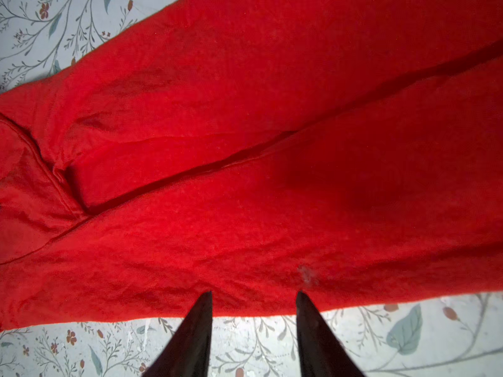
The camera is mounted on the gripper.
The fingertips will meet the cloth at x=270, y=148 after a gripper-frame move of 1.3 centimetres right, 4.2 centimetres up and 8.0 centimetres forward.
